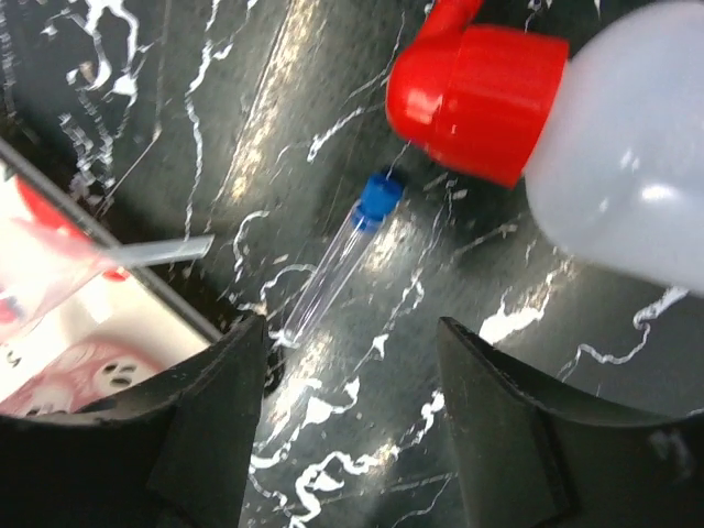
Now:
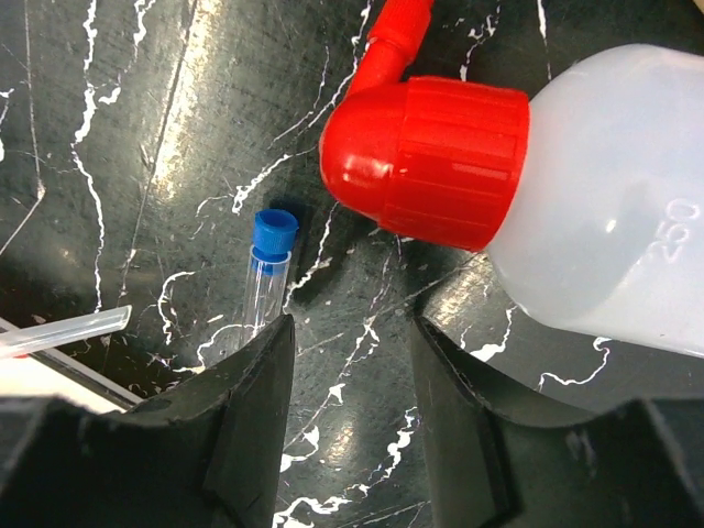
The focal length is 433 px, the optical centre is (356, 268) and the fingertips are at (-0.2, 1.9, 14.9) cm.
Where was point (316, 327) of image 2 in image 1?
[368, 275]
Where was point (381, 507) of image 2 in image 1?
[409, 474]
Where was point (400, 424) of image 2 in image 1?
[436, 384]
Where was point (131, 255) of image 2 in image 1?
[219, 194]
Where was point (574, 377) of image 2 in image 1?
[612, 353]
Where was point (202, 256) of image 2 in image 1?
[277, 200]
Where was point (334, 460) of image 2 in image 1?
[370, 416]
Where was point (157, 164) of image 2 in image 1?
[251, 113]
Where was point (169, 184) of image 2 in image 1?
[258, 131]
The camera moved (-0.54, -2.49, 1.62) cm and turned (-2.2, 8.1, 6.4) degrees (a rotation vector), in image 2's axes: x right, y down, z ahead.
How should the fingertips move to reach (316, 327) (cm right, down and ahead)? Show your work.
In image 1: (368, 275)
Lens distortion: small
Corrected for the turn = (368, 275) rotated by (2.2, -8.1, -6.4) degrees = (306, 260)
Disparity in y = 260 - 327 = -67 px
Pixels from centre = 260 - 268 = -8 px
Depth = (focal length × move down - pixels from centre × move ahead) / disparity = (433 × (-2.49) - (-8) × 1.62) / (-67) = (-1078.17 - (-12.96)) / (-67) = -1065.21 / (-67) = 15.9 cm
Right of the camera = (x - centre x) × depth / focal length = (316 - 356) × 15.9 / 433 = -1.5 cm
Down from the camera = (y - centre y) × depth / focal length = (327 - 268) × 15.9 / 433 = 2.2 cm
From the fingertips = (right, down, depth) - fingertips = (-1.5, 2.2, 15.9) - (-0.2, 1.9, 14.9) = (-1.3, 0.3, 1.0) cm
If I closed now, would that point be between the fingertips? maybe
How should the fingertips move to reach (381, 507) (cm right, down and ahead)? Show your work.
In image 1: (409, 474)
Lens distortion: small
Corrected for the turn = (409, 474) rotated by (2.2, -8.1, -6.4) degrees = (368, 448)
Disparity in y = 448 - 507 = -59 px
Pixels from centre = 448 - 268 = 180 px
Depth = (focal length × move down - pixels from centre × move ahead) / disparity = (433 × (-2.49) - 180 × 1.62) / (-59) = (-1078.17 - 291.6) / (-59) = -1369.77 / (-59) = 23.2 cm
Right of the camera ≈ 1.3 cm
Down from the camera ≈ 13.0 cm
From the fingertips = (right, down, depth) - fingertips = (1.3, 13.0, 23.2) - (-0.2, 1.9, 14.9) = (1.5, 11.1, 8.3) cm
If I closed now, would that point be between the fingertips? no
